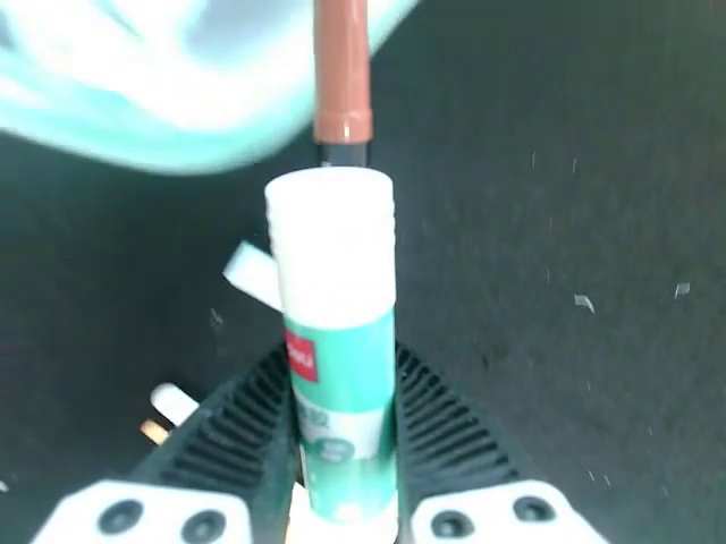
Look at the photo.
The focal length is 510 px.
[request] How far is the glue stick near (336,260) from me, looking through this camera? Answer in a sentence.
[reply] That's 9.3 cm.
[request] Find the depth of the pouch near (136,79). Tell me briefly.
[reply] About 22.0 cm.
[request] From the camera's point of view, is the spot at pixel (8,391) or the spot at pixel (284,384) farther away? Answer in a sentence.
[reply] My answer is the spot at pixel (8,391).
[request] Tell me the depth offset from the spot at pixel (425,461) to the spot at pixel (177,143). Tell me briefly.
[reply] About 13.0 cm further away.
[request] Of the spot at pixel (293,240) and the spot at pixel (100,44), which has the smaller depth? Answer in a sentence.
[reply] That would be the spot at pixel (293,240).
